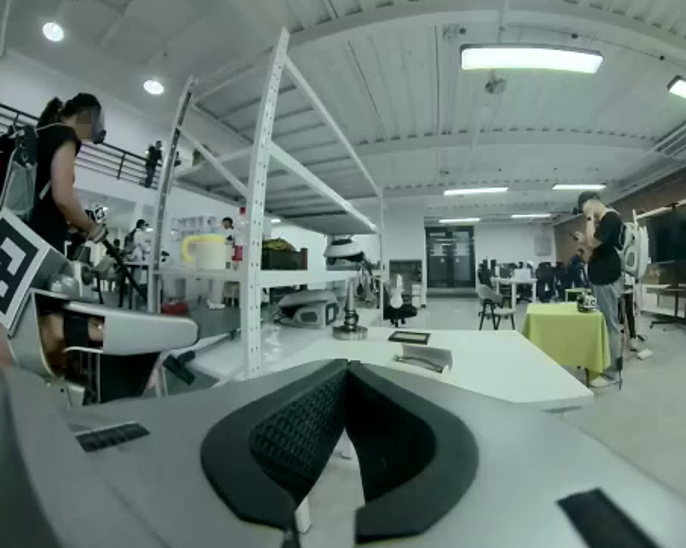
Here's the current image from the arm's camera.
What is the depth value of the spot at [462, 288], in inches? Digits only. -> 202.8
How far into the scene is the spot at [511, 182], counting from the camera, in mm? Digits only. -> 3799
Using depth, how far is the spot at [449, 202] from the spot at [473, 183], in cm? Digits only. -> 76.0
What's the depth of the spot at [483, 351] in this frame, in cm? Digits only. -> 67.5
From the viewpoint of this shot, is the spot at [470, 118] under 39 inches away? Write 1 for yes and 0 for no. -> 0
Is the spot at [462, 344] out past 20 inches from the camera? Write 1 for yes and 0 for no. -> 1
